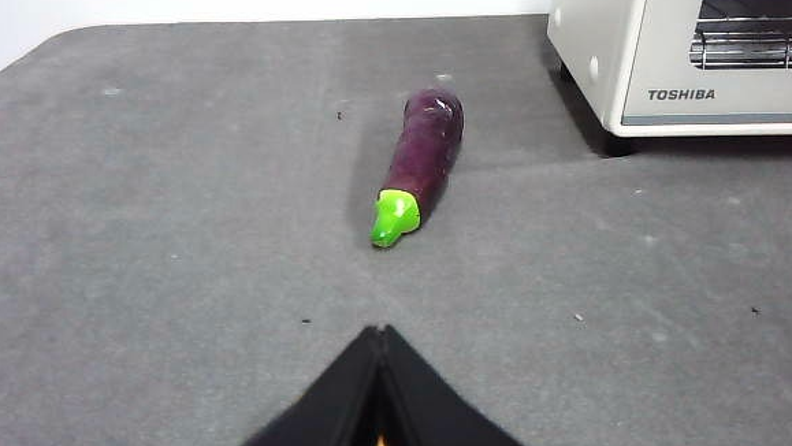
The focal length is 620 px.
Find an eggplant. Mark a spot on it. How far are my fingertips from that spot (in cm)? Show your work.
Where the fingertips would meet: at (383, 370), depth ~ 12.3 cm
Eggplant: at (430, 138), depth ~ 40.1 cm
Forward = object depth - fingertip depth = 40.1 - 12.3 = 27.8 cm
Right of the fingertips ~ 3.3 cm
Down from the fingertips ~ -8.3 cm
Distance = sqrt(forward**2 + right**2 + down**2) = sqrt(27.8**2 + 3.3**2 + (-8.3)**2) = 29.2 cm
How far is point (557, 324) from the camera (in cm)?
30.0
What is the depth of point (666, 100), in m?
0.396
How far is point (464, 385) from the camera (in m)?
0.271
